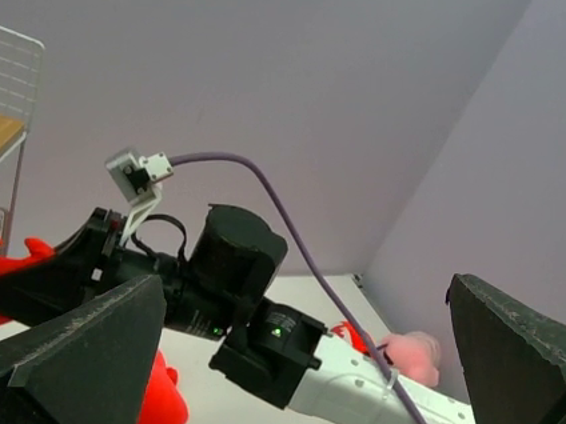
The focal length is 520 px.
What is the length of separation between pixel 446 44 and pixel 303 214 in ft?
1.342

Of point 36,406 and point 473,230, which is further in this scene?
point 473,230

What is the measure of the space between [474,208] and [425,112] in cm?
21.3

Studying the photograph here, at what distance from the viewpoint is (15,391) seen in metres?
0.083

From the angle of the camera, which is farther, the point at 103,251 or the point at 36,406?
the point at 103,251

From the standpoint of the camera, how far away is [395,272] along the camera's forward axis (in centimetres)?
117.2

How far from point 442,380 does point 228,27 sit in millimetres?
784

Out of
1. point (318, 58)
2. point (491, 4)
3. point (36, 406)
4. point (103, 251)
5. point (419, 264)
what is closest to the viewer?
point (36, 406)

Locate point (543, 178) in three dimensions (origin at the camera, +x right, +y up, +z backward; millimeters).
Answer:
(460, 61, -884)

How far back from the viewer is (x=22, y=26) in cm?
63.7

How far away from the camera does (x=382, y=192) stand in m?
1.091

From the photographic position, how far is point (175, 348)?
2.771 feet

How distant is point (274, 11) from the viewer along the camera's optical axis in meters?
0.748

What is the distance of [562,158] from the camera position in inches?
33.76

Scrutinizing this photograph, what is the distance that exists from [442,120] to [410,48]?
0.663 ft

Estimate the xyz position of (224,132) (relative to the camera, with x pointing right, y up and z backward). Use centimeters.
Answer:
(-9.0, 12.5, -84.1)

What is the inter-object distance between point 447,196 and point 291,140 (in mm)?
372

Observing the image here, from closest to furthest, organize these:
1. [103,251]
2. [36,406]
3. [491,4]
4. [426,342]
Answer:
[36,406], [103,251], [491,4], [426,342]

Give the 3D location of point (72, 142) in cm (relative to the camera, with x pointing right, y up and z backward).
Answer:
(-28.9, 9.7, -75.1)

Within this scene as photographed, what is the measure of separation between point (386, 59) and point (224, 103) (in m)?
0.287

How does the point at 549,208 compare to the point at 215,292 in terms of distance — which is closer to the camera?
the point at 215,292

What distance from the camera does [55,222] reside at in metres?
0.820

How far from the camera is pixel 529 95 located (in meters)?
0.916
